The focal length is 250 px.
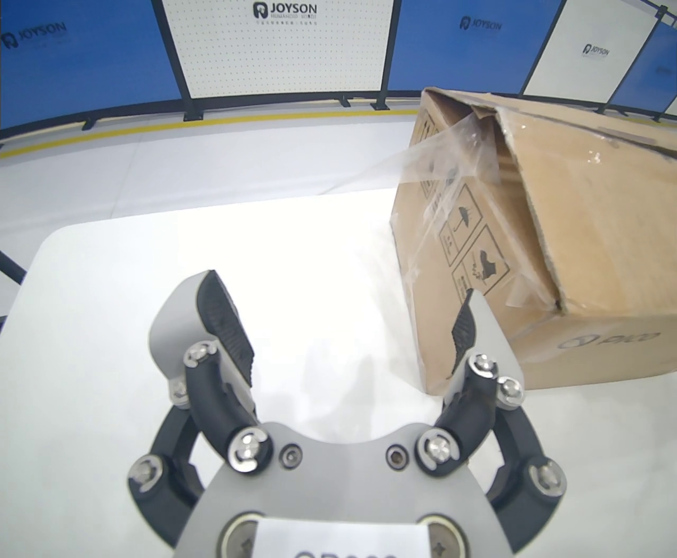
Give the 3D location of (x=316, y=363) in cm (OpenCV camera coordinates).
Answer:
(-2.8, 8.1, 24.0)

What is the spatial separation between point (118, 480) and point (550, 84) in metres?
3.738

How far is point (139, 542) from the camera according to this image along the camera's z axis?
0.517ft

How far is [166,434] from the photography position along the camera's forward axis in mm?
69

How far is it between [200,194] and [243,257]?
49.98 inches

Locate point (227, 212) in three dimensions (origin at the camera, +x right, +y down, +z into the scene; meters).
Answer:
(-0.164, -0.093, 0.346)

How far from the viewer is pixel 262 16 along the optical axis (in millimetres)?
1481

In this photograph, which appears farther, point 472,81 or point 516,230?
point 472,81

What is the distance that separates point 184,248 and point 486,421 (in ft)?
1.131

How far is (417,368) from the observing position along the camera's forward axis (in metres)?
0.245

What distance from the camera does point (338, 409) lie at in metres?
0.219

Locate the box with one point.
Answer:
(554,211)

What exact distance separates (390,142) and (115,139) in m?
1.858

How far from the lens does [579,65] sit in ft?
7.144

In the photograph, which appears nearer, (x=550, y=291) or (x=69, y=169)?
(x=550, y=291)

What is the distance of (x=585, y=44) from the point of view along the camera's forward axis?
2.008 meters

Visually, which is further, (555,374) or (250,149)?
(250,149)

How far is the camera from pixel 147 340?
0.789 ft
